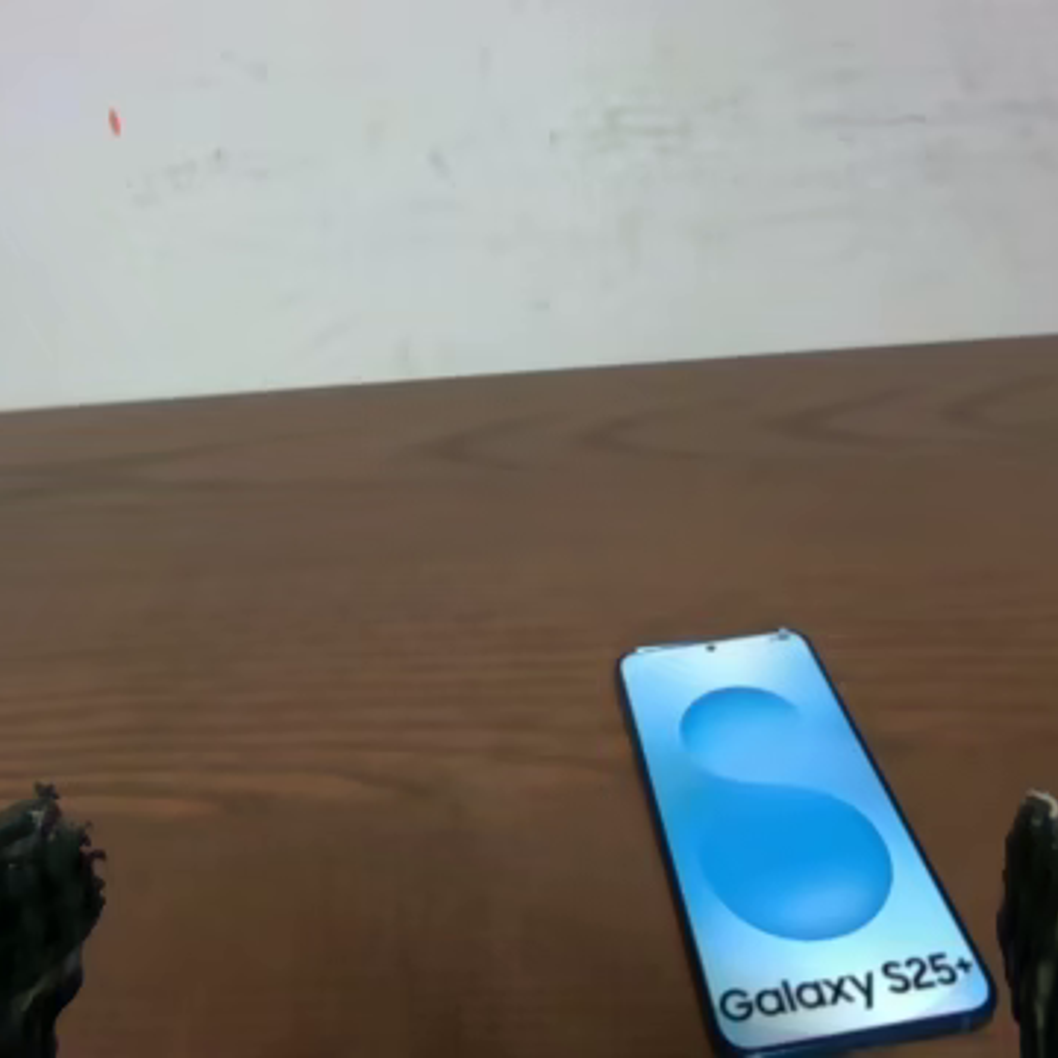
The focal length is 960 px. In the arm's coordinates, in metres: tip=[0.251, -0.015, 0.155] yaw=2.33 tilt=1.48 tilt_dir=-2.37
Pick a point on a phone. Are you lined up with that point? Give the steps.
Phone: at (839, 965)
Where the gripper would land if lowered straight down: below the image
Offset right in the image ≈ 0.067 m
Offset up in the image ≈ 0.094 m
Image right, in the arm's axes = (cos(yaw), sin(yaw)) = (cos(2.33), sin(2.33)) = (-0.688, 0.725)
Image up, in the arm's axes = (-sin(yaw), cos(yaw)) = (-0.725, -0.688)
Move = offset right × image right + offset up × image up = 0.067 × (-0.688, 0.725) + 0.094 × (-0.725, -0.688) = (-0.114, -0.016) m
New position = tip + move = (0.251, -0.015) + (-0.114, -0.016) = (0.137, -0.031) m
Distance to move = √((-0.114)² + (-0.016)²) = 0.115 m
Lined up (within 0.02 m)? 0.115 ≥ 0.02, so no
